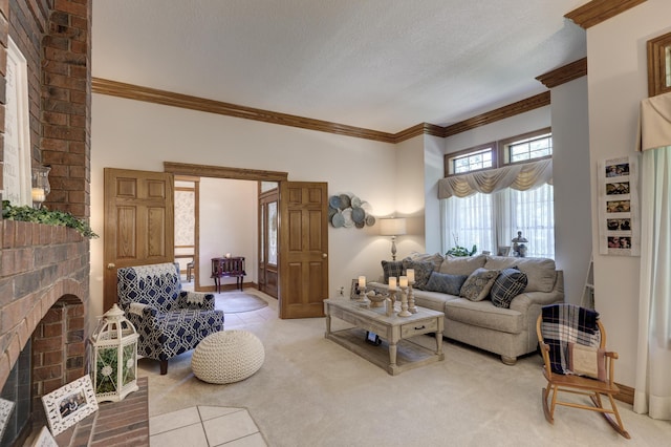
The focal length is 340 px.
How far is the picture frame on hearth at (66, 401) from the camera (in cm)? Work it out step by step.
Opposite edges: (46, 418), (95, 393)
True size: about 28.2 cm
Size in pixels = sqrt((95 - 46)^2 + (418 - 393)^2) = 55 px
Depth = focal length * true size / size in pixels = 340 * 28.2 / 55 = 174.3 cm
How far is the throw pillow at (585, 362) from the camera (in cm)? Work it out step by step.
Opposite edges: (568, 361), (605, 361)
True size: about 25.6 cm
Size in pixels = 605 - 568 = 37 px
Depth = focal length * true size / size in pixels = 340 * 25.6 / 37 = 235.2 cm
